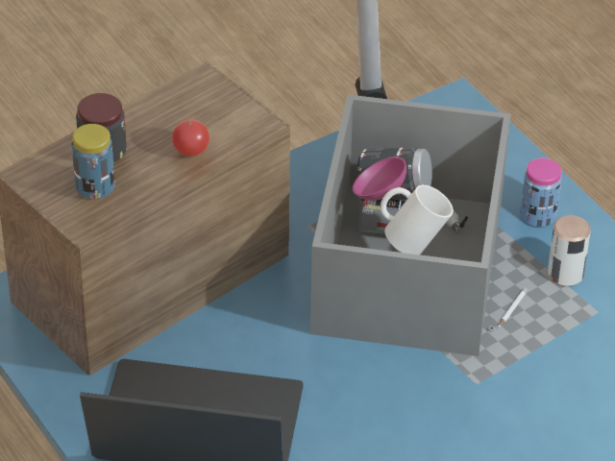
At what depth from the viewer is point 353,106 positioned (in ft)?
13.004

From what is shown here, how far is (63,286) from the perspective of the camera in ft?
12.000

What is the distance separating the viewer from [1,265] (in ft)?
16.797

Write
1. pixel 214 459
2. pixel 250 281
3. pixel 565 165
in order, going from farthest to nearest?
pixel 565 165 > pixel 250 281 > pixel 214 459

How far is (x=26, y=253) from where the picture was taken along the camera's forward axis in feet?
12.192

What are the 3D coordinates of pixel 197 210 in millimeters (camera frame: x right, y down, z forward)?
(-188, -34, 3704)

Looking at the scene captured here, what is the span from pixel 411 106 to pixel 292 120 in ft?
5.175

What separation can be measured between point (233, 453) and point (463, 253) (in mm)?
684

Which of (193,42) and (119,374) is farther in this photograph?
(193,42)

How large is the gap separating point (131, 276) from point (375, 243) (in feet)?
1.748

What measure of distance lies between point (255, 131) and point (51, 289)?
1.457 feet

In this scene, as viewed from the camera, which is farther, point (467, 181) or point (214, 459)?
point (467, 181)

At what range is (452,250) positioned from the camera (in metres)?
3.986

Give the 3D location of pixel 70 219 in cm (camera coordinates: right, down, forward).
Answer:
(-39.2, -1.8, 358.4)

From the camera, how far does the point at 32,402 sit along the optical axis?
3.712m

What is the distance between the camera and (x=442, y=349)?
380.5 centimetres

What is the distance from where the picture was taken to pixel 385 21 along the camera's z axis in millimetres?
5791
